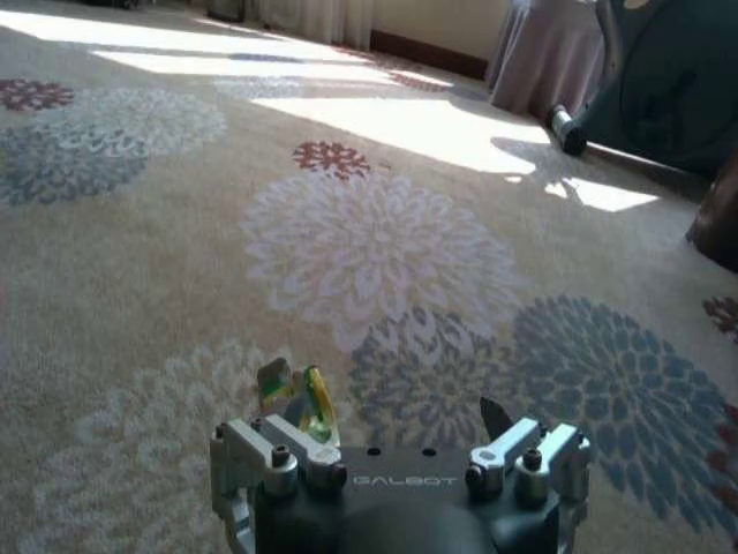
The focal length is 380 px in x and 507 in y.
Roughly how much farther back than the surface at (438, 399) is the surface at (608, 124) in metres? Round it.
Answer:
1.1 m.
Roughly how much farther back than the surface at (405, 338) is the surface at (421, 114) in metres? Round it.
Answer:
0.9 m.
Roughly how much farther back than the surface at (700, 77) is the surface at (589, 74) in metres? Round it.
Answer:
0.4 m.
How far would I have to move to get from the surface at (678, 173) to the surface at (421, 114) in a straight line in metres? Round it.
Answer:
1.1 m.
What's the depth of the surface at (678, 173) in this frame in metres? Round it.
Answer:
1.6 m.
